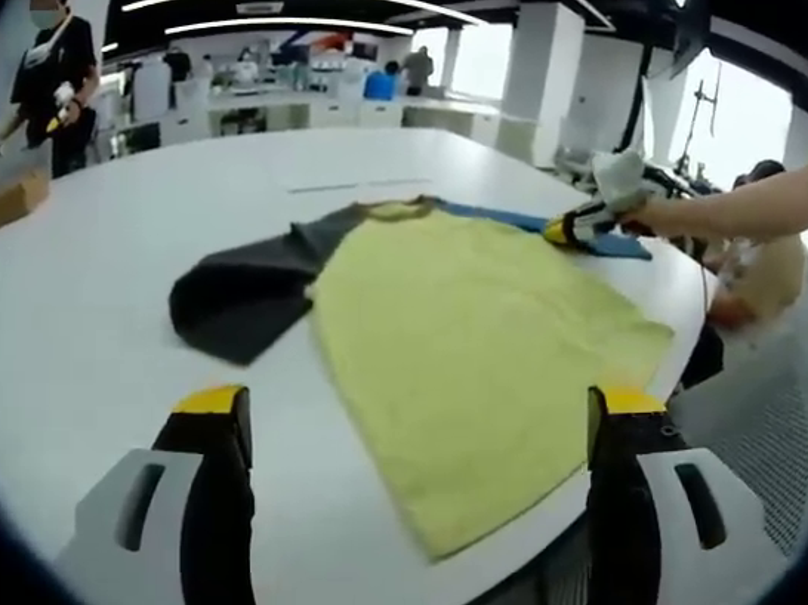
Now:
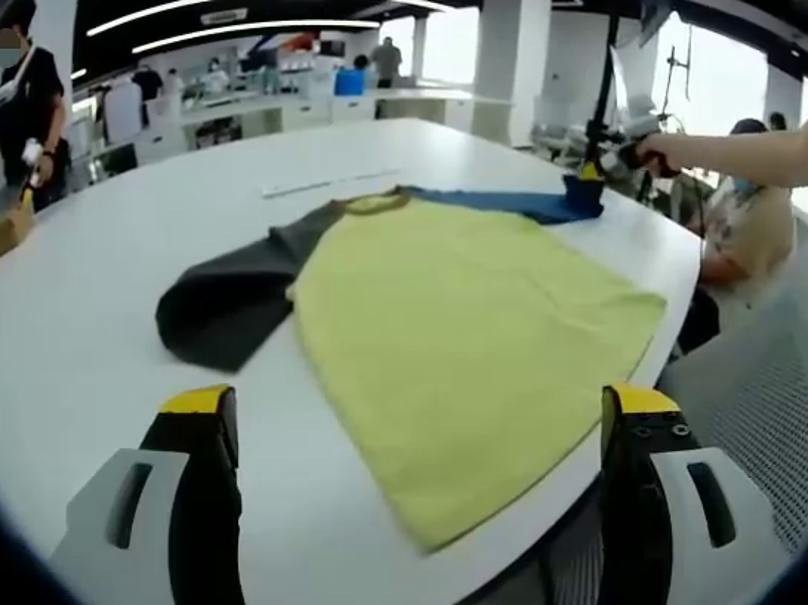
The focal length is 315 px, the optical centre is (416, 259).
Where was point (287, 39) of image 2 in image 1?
[320, 37]
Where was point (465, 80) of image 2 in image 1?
[493, 96]
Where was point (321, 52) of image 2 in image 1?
[353, 54]
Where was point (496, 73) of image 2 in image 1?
[524, 91]
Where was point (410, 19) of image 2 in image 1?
[444, 30]
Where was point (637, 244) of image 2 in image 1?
[648, 274]
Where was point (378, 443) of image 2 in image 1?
[388, 448]
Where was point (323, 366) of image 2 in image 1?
[338, 367]
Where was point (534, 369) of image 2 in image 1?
[545, 389]
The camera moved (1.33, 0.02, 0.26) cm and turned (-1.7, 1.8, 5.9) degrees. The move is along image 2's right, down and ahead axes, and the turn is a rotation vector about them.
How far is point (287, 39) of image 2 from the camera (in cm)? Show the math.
Match in image 1: (320, 37)
Lens distortion: too large to triangulate
Depth ≈ 446.2 cm
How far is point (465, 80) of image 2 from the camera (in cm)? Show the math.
Match in image 1: (493, 96)
Lens distortion: too large to triangulate
Depth ≈ 456.9 cm
